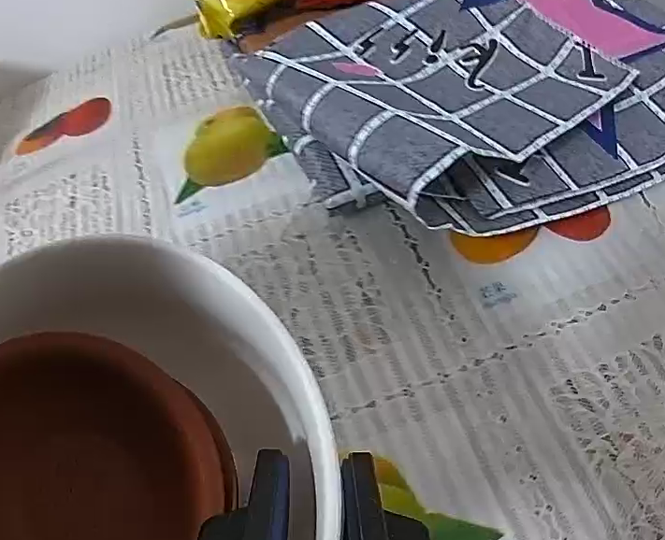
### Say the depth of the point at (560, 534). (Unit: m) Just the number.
0.177

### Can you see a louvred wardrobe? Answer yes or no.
No

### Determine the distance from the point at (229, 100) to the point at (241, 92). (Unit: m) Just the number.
0.011

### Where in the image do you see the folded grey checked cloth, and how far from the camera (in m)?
(509, 97), 0.282 metres

